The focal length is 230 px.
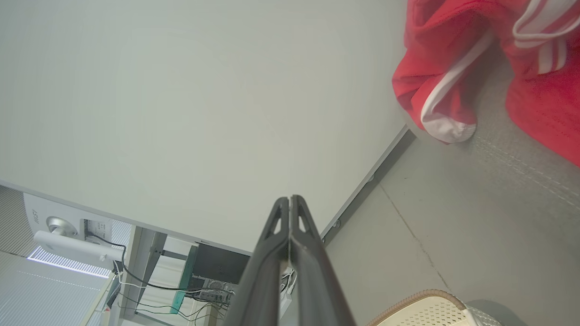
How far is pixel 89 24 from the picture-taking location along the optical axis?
1.735 ft

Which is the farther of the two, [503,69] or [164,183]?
[164,183]

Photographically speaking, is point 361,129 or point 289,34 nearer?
point 289,34

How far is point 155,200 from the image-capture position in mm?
775

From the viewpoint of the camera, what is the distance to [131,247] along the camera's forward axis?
3.245ft

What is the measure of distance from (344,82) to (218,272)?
1.469m

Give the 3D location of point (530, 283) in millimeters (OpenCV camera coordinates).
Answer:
(428, 212, 374)

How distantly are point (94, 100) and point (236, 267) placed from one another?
1445 mm

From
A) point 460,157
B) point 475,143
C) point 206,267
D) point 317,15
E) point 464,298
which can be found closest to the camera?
point 475,143

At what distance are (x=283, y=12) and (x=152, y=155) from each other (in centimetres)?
54.0

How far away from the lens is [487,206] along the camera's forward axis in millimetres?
494

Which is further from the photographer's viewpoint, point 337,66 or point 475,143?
point 337,66

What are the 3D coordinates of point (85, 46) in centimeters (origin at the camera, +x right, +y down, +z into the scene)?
(-48.7, -27.8, 54.8)

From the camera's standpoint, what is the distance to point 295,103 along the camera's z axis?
0.672 metres

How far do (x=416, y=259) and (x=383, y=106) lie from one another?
1.450 ft

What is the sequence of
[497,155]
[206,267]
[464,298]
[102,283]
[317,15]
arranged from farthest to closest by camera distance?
[102,283]
[206,267]
[317,15]
[464,298]
[497,155]

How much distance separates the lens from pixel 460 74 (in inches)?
8.58

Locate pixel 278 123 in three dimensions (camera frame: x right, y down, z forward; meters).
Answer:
(-0.036, -0.115, 0.694)

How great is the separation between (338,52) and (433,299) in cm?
59.6

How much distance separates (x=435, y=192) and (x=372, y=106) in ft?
0.990

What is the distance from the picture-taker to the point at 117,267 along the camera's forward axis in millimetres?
1088

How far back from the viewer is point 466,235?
20.01 inches

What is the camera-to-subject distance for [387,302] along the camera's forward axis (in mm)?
614
